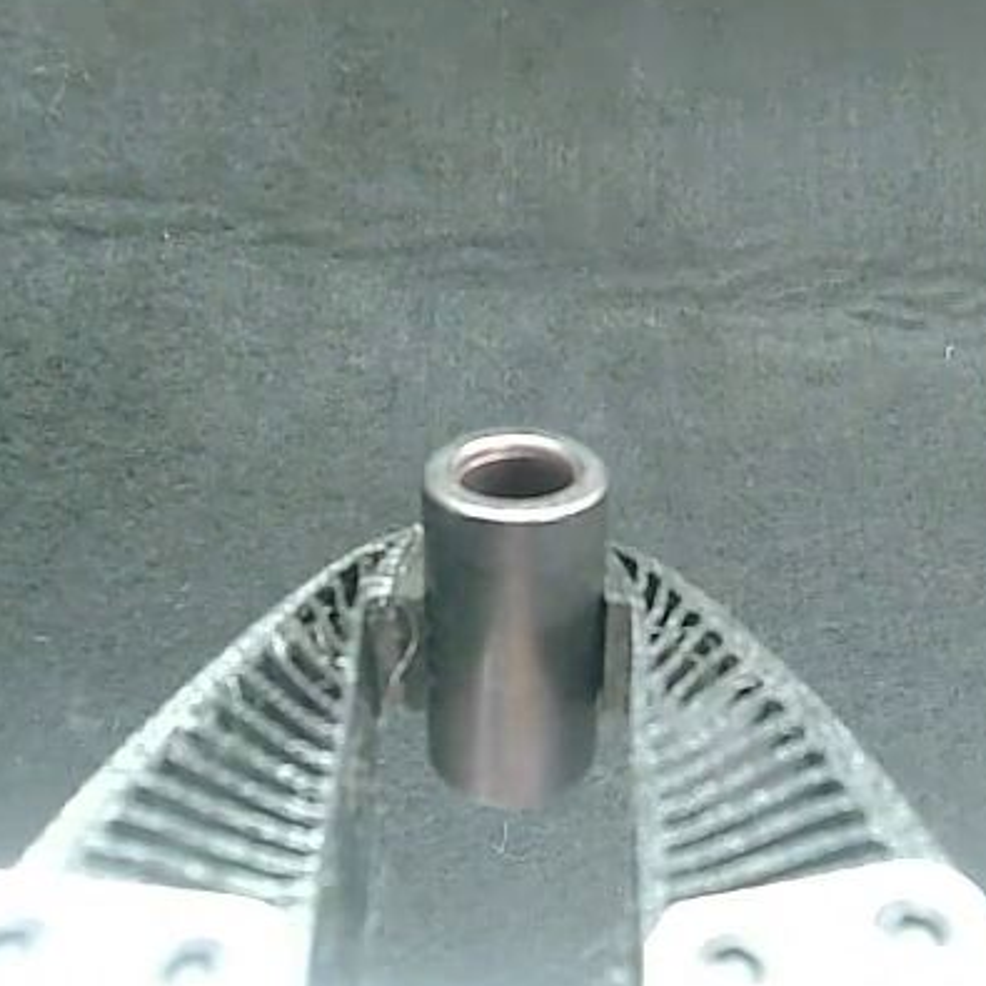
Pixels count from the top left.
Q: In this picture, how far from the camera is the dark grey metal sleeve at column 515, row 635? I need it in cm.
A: 11.6 centimeters
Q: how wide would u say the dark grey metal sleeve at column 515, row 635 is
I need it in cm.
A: 1.9 centimeters
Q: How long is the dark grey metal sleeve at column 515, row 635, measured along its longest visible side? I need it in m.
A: 0.042 meters
